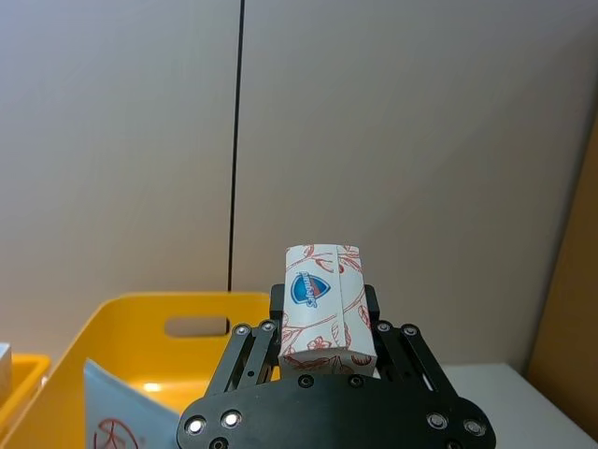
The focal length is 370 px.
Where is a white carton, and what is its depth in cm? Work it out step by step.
Pixel: (327, 334)
Edge pixels: (284, 310), (367, 310)
Apparent span = 367 − 284 = 83 px
Actual span ≈ 3.3 cm
Distance = focal length × actual span / apparent span = 370 × 3.3 / 83 = 14.7 cm
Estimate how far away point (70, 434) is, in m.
0.30
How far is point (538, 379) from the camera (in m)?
0.52
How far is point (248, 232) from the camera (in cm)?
43.9
